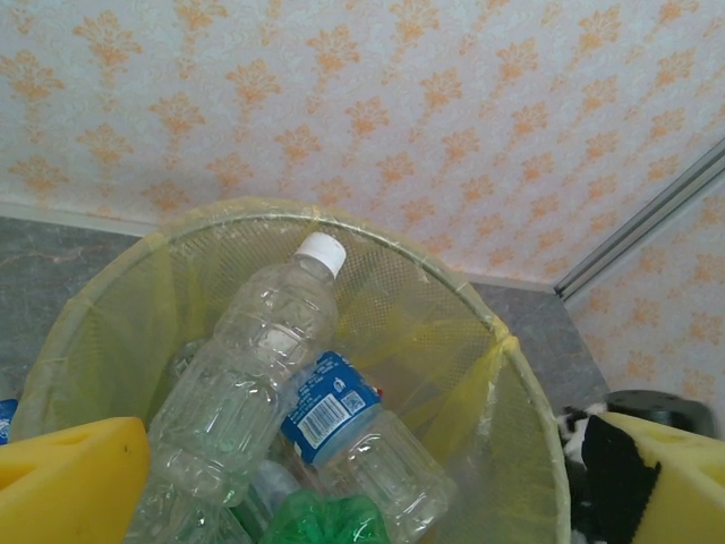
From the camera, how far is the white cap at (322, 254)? 283mm
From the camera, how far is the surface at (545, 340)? 774mm
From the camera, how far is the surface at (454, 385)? 315mm
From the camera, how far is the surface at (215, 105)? 505mm
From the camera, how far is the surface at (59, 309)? 473mm
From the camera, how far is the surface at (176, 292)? 255mm
